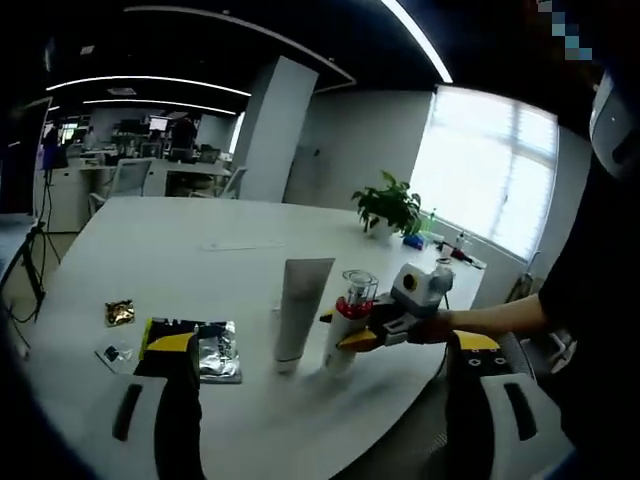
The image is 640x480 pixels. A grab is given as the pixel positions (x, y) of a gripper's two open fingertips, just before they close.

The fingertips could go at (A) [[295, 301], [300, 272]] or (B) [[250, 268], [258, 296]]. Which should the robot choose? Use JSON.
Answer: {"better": "A", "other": "misses"}

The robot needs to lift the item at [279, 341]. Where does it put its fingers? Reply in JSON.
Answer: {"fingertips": [[272, 288], [335, 282]]}

